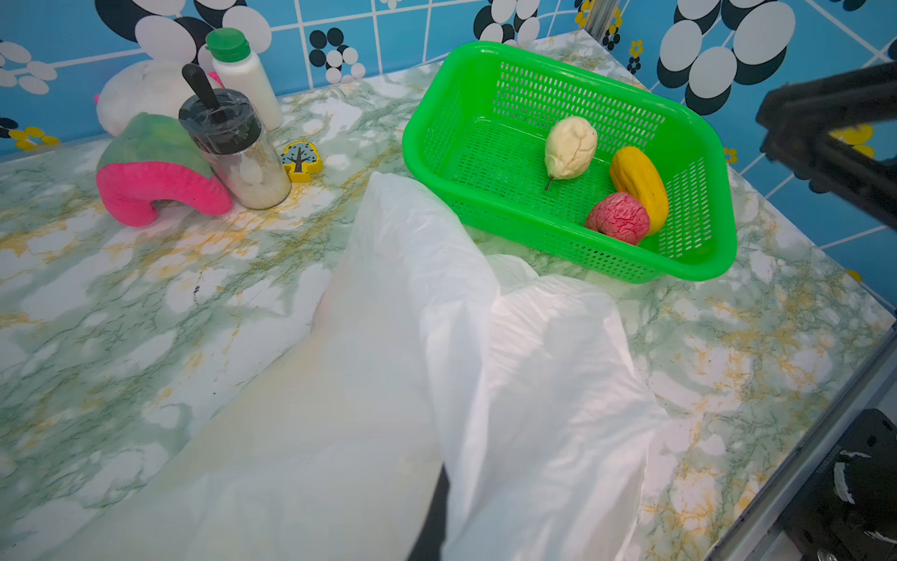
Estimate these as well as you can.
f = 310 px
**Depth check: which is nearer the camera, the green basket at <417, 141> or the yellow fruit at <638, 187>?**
green basket

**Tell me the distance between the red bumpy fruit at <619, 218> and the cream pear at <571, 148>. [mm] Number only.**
116

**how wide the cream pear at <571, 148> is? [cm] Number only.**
6.6

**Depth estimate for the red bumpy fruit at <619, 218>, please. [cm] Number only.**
37.4

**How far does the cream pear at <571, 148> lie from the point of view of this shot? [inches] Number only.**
16.8

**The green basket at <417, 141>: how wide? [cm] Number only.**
25.3

